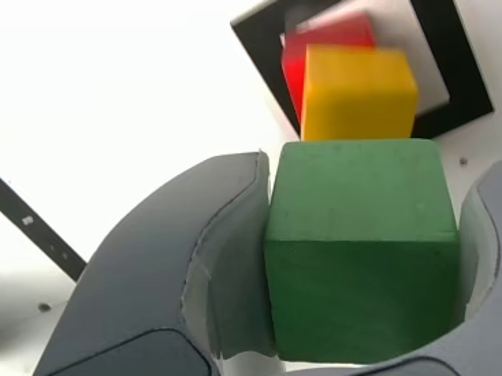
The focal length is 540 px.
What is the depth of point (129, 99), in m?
0.285
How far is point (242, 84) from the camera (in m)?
0.276
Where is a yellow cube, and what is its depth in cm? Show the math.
Position in the image: (360, 90)
Edges: (304, 92), (417, 92)
Apparent size = 417 - 304 = 113 px
Real size ≈ 4.0 cm
Depth = focal length × real size / apparent size = 540 × 4.0 / 113 = 19.1 cm
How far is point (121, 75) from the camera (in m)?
0.277
